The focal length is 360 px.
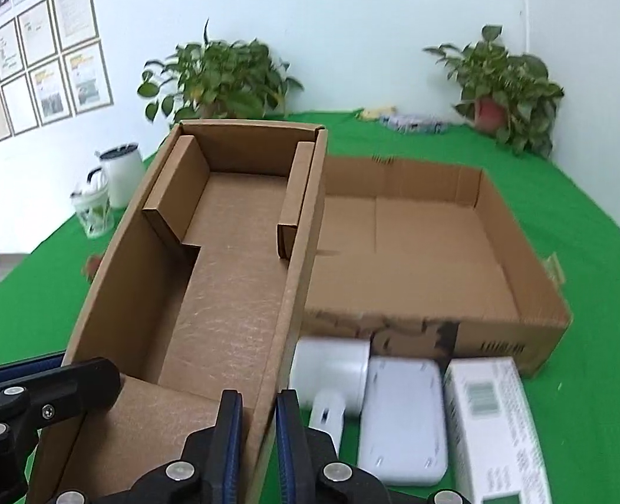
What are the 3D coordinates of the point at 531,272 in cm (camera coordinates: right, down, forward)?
(27.4, 1.7, 39.4)

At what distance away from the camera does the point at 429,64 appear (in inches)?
51.71

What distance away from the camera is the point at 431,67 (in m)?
1.320

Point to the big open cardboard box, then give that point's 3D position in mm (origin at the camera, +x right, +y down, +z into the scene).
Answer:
[436,245], at (196, -14, 547)

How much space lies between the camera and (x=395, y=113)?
4.489 feet

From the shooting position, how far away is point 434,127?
123.2cm

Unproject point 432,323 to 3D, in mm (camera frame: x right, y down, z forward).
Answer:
(104, 57, 293)

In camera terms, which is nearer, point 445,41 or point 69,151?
point 445,41

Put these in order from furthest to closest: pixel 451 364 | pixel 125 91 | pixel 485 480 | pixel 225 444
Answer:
pixel 125 91, pixel 451 364, pixel 485 480, pixel 225 444

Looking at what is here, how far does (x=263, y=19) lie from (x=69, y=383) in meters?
1.592

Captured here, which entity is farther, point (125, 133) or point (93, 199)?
point (125, 133)

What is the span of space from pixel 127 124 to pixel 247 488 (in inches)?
77.70

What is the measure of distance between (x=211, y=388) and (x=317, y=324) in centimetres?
17.0

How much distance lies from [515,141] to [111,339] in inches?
51.02

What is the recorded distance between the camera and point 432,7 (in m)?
1.172

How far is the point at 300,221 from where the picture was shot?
16.0 centimetres

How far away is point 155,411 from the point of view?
0.126 meters

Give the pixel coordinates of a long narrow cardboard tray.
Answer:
[224, 274]

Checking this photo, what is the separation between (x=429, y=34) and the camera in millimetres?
1241
